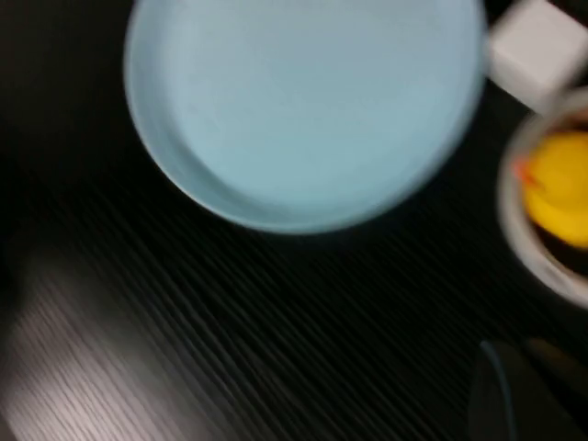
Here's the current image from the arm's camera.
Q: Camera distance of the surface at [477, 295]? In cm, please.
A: 27.0 cm
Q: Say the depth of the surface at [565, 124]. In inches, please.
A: 10.4 in
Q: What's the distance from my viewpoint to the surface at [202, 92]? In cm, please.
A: 32.1 cm
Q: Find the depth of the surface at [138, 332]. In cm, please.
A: 30.2 cm
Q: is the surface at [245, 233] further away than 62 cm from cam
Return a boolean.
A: False
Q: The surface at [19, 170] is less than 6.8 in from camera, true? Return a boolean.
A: False
